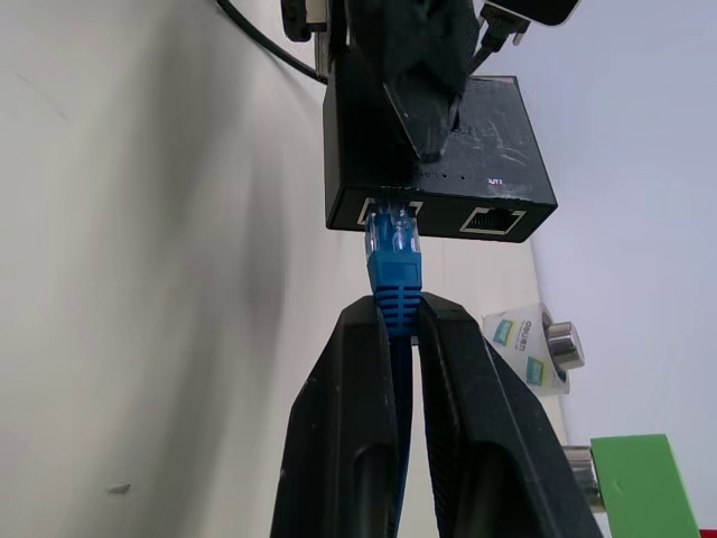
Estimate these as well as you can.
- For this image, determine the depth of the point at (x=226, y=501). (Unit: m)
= 0.152
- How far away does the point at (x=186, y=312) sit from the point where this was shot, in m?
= 0.163
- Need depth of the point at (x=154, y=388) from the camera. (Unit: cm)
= 14.3
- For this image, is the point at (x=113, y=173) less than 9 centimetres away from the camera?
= Nope
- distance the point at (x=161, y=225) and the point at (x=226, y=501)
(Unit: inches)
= 4.0
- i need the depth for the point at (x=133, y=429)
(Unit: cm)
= 13.3
